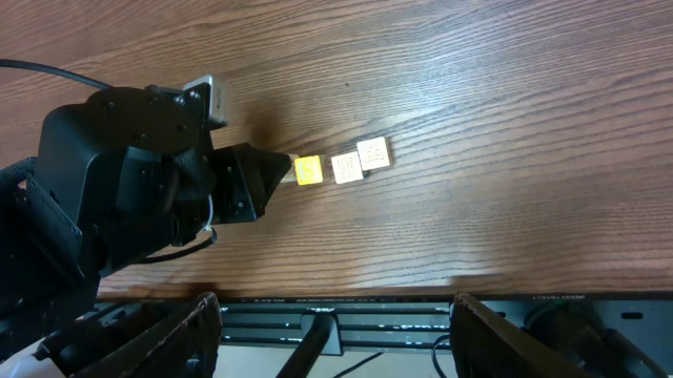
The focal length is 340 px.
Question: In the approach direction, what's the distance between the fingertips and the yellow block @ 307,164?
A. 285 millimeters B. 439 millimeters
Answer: A

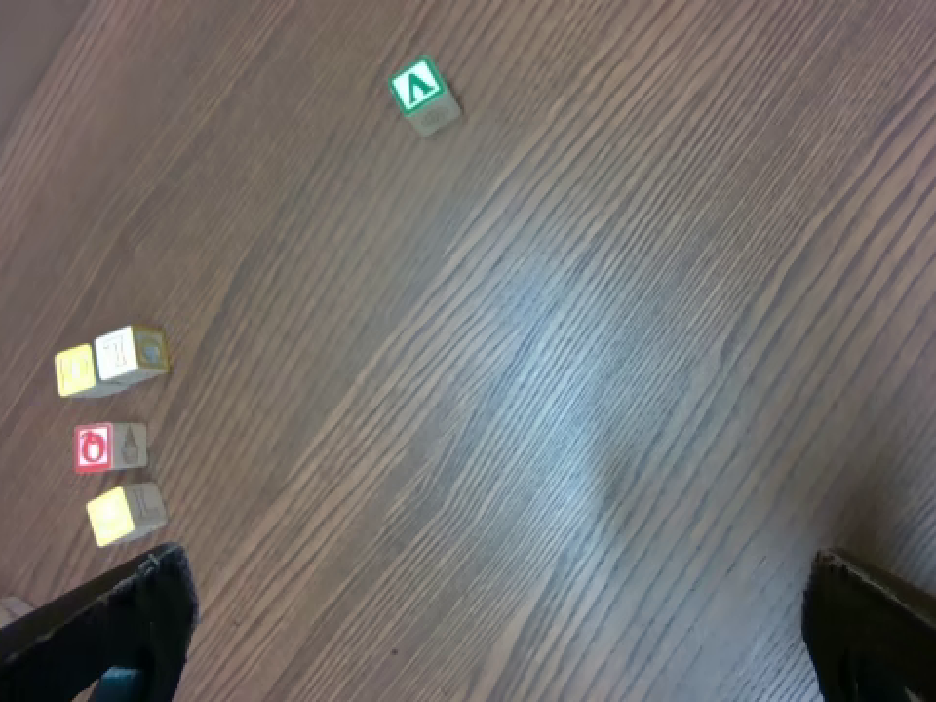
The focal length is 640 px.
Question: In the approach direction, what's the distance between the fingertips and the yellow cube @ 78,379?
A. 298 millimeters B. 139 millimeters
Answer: A

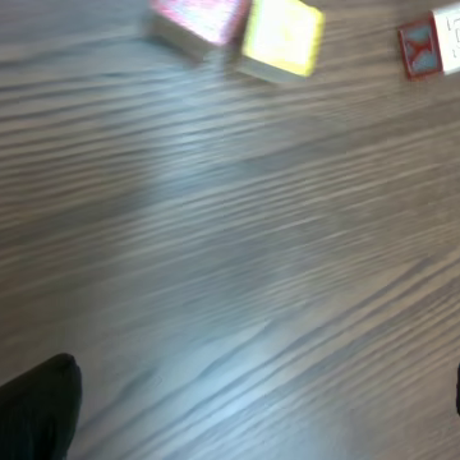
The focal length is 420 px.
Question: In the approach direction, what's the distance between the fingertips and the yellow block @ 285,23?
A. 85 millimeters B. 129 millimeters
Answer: B

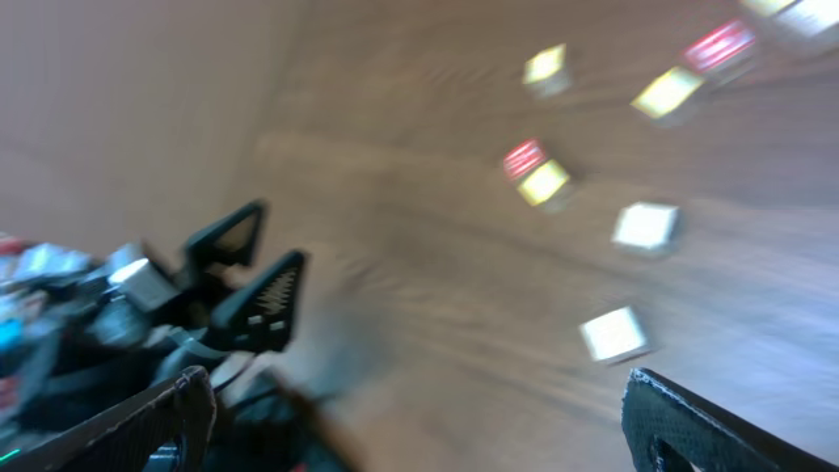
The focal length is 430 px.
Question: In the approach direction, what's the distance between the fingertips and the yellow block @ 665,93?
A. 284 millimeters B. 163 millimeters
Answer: A

